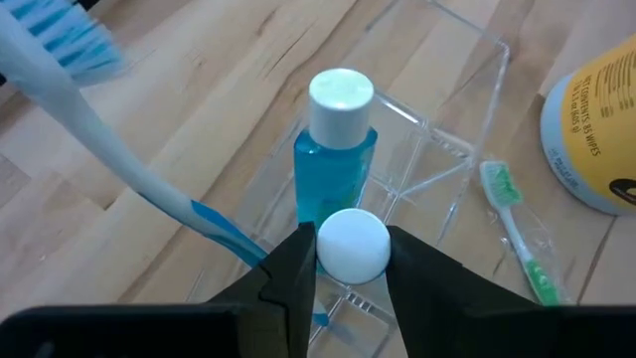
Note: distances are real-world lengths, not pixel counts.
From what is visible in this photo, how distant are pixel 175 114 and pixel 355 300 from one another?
156mm

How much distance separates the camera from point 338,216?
0.098 m

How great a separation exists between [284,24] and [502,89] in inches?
6.30

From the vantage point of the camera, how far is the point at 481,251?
0.201 meters

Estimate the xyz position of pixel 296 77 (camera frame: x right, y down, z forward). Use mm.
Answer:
(-16, -69, 212)

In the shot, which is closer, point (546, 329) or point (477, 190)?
point (546, 329)

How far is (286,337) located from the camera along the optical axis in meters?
0.062

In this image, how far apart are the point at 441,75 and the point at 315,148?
0.472 feet

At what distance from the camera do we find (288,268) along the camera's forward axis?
74mm

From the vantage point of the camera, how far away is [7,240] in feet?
0.568

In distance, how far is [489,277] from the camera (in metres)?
0.198

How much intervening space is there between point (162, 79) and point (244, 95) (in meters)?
0.052

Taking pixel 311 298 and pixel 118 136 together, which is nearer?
pixel 311 298

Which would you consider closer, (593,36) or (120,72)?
(120,72)

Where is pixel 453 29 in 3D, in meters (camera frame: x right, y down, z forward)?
(0.097, -0.112, 0.234)

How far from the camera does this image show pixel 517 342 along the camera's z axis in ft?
0.144

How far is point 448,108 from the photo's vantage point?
0.720 ft

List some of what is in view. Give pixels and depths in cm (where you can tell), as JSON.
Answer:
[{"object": "clear toothbrushing station", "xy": [417, 169]}, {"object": "blue bottle", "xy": [337, 164], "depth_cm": 13.0}, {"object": "blue toothbrush", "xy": [120, 160]}]
